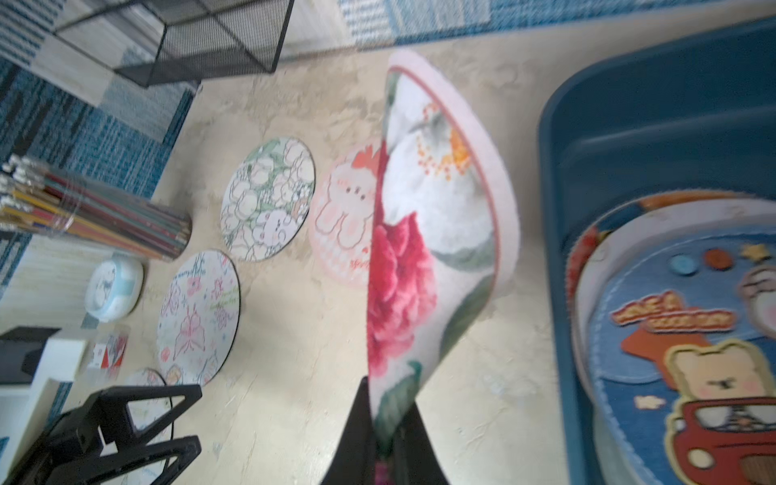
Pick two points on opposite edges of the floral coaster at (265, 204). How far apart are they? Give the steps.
True size ≈ 18.4 cm
Opposite edges: (239, 258), (296, 139)
Size in the image = √((296 − 239)² + (258 − 139)²) = 132 px
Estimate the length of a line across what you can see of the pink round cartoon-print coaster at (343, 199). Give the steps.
True size ≈ 15.4 cm
Opposite edges: (336, 279), (347, 154)
Size in the image = √((347 − 336)² + (279 − 154)²) = 125 px
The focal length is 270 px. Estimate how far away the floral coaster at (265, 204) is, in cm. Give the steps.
Distance from the camera = focal length × true size / size in the image = 270 × 18.4 / 132 = 37.6 cm
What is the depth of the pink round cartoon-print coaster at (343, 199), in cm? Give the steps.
Distance from the camera = focal length × true size / size in the image = 270 × 15.4 / 125 = 33.3 cm
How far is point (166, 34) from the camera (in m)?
0.497
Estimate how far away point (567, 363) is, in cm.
15.8
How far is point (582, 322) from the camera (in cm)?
20.0
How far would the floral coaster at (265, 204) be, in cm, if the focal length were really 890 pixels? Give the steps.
Distance from the camera = focal length × true size / size in the image = 890 × 18.4 / 132 = 124.1 cm
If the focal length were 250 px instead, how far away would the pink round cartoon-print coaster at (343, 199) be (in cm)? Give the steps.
Distance from the camera = focal length × true size / size in the image = 250 × 15.4 / 125 = 30.8 cm
